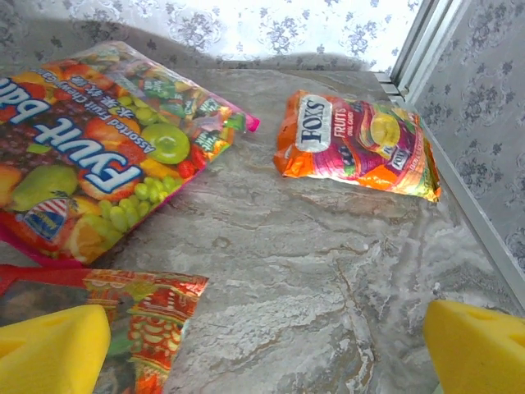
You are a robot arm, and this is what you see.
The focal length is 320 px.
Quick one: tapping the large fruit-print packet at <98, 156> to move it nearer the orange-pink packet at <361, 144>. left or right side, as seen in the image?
Left.

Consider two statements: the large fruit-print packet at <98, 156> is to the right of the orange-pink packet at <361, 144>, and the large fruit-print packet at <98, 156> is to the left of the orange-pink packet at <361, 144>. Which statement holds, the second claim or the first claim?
The second claim.

